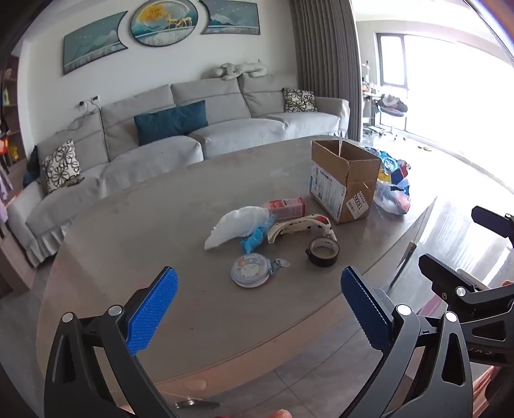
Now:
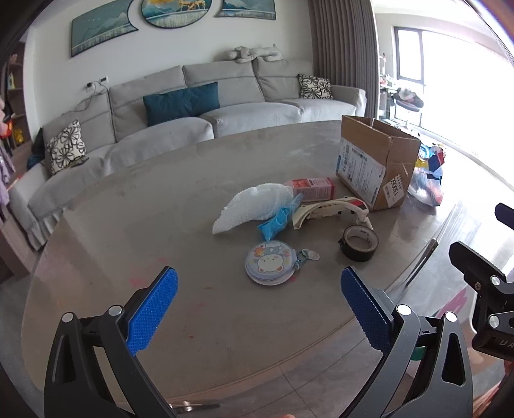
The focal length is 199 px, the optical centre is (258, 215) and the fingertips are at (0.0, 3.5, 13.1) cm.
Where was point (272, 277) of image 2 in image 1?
[252, 280]
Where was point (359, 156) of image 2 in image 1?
[326, 177]
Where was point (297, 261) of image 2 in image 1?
[271, 268]
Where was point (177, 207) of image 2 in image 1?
[171, 223]
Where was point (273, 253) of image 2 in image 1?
[252, 263]
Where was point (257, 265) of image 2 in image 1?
[240, 272]
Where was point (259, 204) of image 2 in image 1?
[241, 224]
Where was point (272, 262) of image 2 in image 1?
[251, 269]
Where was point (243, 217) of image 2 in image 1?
[229, 235]
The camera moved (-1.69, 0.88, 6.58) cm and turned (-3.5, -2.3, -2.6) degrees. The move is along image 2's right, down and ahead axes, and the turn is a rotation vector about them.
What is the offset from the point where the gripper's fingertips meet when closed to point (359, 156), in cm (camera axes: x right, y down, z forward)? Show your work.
Same point in image 1: (326, 177)
Lens distortion: too large to triangulate
Estimated depth: about 28.4 cm
Right of the camera: about 16.6 cm
Down from the camera: about -9.6 cm
From the fingertips = (right, down, depth) - fingertips = (16.6, -9.6, 28.4) - (0.0, 3.5, 13.1) = (16.6, -13.1, 15.3) cm
Would the fingertips close on that exact spot? no
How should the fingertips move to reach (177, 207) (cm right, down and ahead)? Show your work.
Same point in image 1: (171, 223)
Lens distortion: small
Corrected for the turn = (171, 223) rotated by (3.5, 2.3, 2.6) degrees = (180, 207)
Parallax in x = 180 - 177 = 3 px, too small to triangulate
Estimated depth: about 34.5 cm
Right of the camera: about -14.9 cm
Down from the camera: about -1.5 cm
From the fingertips = (right, down, depth) - fingertips = (-14.9, -1.5, 34.5) - (0.0, 3.5, 13.1) = (-14.9, -5.0, 21.4) cm
Would the fingertips close on that exact spot? no
